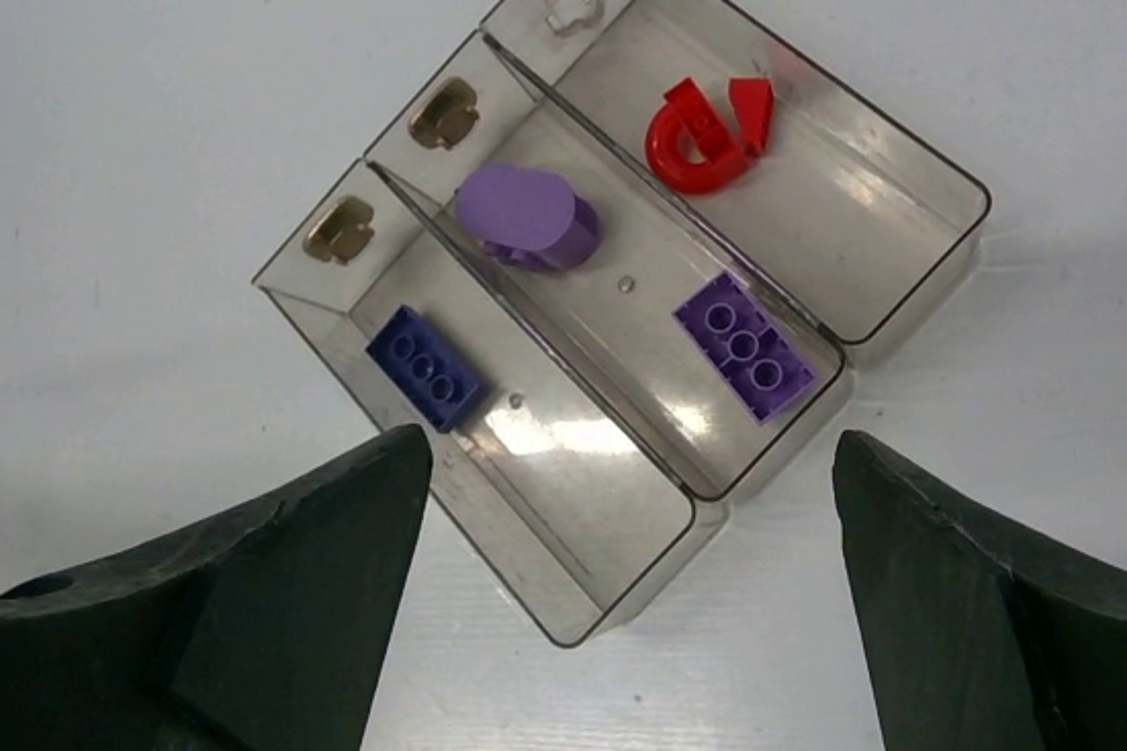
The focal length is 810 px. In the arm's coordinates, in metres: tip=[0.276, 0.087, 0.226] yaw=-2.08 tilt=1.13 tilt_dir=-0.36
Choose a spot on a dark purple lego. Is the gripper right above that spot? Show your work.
Dark purple lego: pixel (737, 336)
Where the gripper would land: (802, 501)
Gap right in the image: about -0.022 m
Gap up in the image: about 0.069 m
Image right, in the arm's axes = (cos(yaw), sin(yaw)) = (cos(-2.08), sin(-2.08)) = (-0.487, -0.873)
Image up, in the arm's axes = (-sin(yaw), cos(yaw)) = (0.873, -0.487)
Move = gap right * image right + gap up * image up = -0.022 * (-0.487, -0.873) + 0.069 * (0.873, -0.487) = (0.071, -0.014) m
Target = tip + move = (0.276, 0.087) + (0.071, -0.014) = (0.347, 0.073) m
Distance to move = sqrt(0.071^2 + (-0.014)^2) = 0.072 m
Lined up (within 0.02 m)? 0.072 >= 0.02, so no
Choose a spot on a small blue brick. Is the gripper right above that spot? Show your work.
Small blue brick: pixel (410, 350)
Where the gripper would land: (802, 501)
Gap right in the image: about -0.187 m
Gap up in the image: about 0.074 m
Image right, in the arm's axes = (cos(yaw), sin(yaw)) = (cos(-2.08), sin(-2.08)) = (-0.487, -0.873)
Image up, in the arm's axes = (-sin(yaw), cos(yaw)) = (0.873, -0.487)
Move = gap right * image right + gap up * image up = -0.187 * (-0.487, -0.873) + 0.074 * (0.873, -0.487) = (0.156, 0.127) m
Target = tip + move = (0.276, 0.087) + (0.156, 0.127) = (0.432, 0.214) m
Distance to move = sqrt(0.156^2 + 0.127^2) = 0.201 m
Lined up (within 0.02 m)? 0.201 >= 0.02, so no
